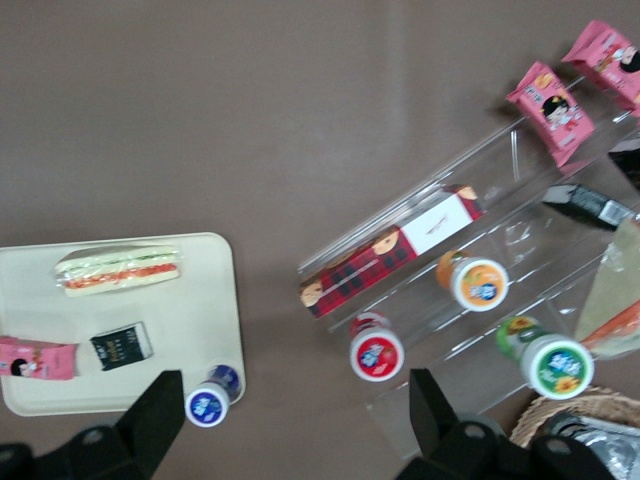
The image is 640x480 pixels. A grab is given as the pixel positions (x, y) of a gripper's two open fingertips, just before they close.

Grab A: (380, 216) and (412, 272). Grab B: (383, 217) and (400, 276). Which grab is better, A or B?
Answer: B

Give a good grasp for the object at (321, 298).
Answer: [[374, 229], [400, 271]]

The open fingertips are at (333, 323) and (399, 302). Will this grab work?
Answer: No

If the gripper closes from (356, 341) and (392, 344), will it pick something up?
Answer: No

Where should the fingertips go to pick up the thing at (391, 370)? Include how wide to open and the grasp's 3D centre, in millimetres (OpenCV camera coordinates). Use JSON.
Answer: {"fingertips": [[341, 355], [408, 338]], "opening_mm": 77, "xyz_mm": [56, 119, 431]}

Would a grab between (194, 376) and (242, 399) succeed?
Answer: Yes

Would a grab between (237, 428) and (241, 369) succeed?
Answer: No

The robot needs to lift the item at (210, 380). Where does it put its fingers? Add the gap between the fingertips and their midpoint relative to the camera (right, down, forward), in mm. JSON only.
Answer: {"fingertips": [[191, 382], [236, 410]], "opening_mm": 74, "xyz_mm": [-153, 216, 530]}

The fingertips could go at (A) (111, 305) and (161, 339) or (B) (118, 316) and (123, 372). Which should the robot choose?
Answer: B

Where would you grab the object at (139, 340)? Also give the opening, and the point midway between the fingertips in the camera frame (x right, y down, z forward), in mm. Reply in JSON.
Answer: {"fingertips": [[117, 320], [133, 366]], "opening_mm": 74, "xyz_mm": [-301, 157, 579]}

